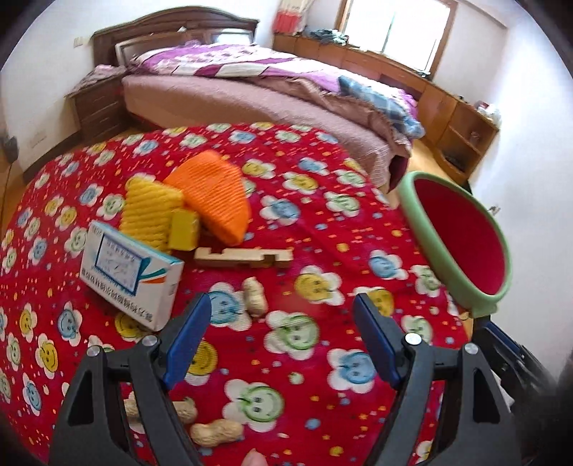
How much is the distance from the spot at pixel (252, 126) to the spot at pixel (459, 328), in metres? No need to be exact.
approximately 0.40 m
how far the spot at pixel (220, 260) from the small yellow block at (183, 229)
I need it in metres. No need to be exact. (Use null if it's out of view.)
approximately 0.04 m
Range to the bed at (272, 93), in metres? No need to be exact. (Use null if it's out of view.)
approximately 0.79 m
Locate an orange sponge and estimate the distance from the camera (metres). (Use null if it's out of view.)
(215, 194), 0.17 m
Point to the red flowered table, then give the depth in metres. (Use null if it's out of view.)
(322, 222), 0.22 m
